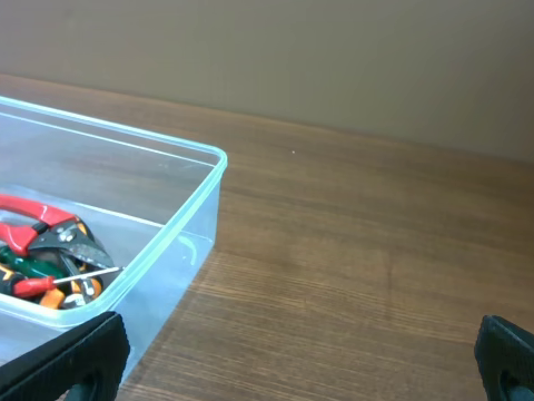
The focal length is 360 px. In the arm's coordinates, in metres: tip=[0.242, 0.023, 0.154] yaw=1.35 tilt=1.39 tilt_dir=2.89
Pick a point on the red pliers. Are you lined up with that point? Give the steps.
Red pliers: pixel (19, 237)
Spot straight below the gripper: below the image
Offset right in the image ≈ -0.209 m
Offset up in the image ≈ 0.155 m
Image right, in the arm's axes = (cos(yaw), sin(yaw)) = (cos(1.35), sin(1.35)) = (0.219, 0.976)
Image up, in the arm's axes = (-sin(yaw), cos(yaw)) = (-0.976, 0.219)
Move = offset right * image right + offset up * image up = -0.209 * (0.219, 0.976) + 0.155 * (-0.976, 0.219) = (-0.197, -0.170) m
Goal = tip + move = (0.242, 0.023) + (-0.197, -0.170) = (0.045, -0.147) m
Length of the move = sqrt((-0.197)^2 + (-0.170)^2) = 0.260 m
Lined up (within 0.02 m)? 0.260 >= 0.02, so no
